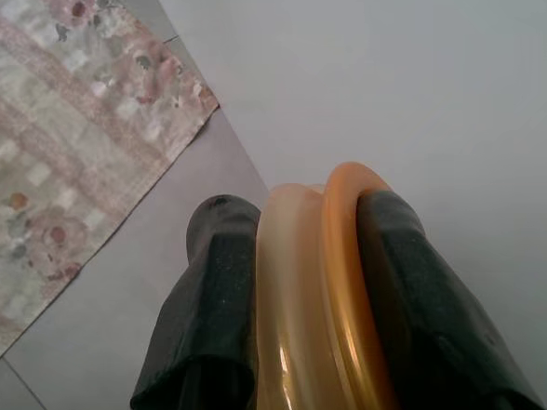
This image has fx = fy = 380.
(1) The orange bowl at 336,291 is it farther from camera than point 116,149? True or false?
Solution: false
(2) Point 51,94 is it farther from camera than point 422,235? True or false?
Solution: true
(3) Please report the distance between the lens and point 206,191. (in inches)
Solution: 25.5 inches
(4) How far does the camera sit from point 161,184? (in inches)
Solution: 24.7 inches
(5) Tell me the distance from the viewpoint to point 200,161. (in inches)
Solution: 25.3 inches
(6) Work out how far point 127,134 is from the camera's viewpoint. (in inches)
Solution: 23.8 inches
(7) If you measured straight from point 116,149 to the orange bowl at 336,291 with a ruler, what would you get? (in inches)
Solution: 23.8 inches
